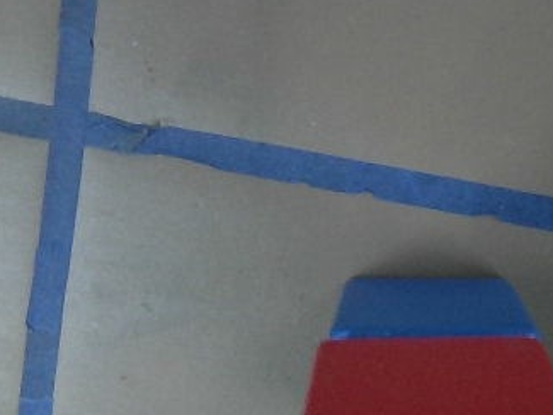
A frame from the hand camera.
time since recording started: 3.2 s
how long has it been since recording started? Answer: it's been 3.2 seconds since recording started.
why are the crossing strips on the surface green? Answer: they're blue, not green
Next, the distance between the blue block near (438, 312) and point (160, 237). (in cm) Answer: Roughly 8.6 centimeters.
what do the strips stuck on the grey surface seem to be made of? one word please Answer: tape
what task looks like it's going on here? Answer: maybe stacking or moving blocks
